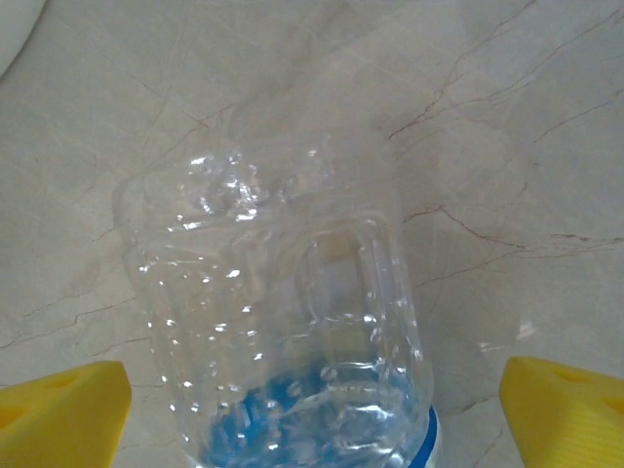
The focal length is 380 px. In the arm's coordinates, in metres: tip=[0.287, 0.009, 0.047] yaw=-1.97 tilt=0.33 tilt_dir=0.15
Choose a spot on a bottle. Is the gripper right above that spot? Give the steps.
Bottle: at (282, 322)
Spot straight below the gripper: (330, 327)
Offset right in the image ≈ -0.017 m
Offset up in the image ≈ 0.001 m
Image right, in the arm's axes = (cos(yaw), sin(yaw)) = (cos(-1.97), sin(-1.97)) = (-0.389, -0.921)
Image up, in the arm's axes = (-sin(yaw), cos(yaw)) = (0.921, -0.389)
Move = offset right * image right + offset up * image up = -0.017 * (-0.389, -0.921) + 0.001 * (0.921, -0.389) = (0.008, 0.015) m
New position = tip + move = (0.287, 0.009) + (0.008, 0.015) = (0.295, 0.024) m
Length of the move = sqrt(0.008^2 + 0.015^2) = 0.017 m
Lined up (within 0.02 m)? 0.017 < 0.02, so yes
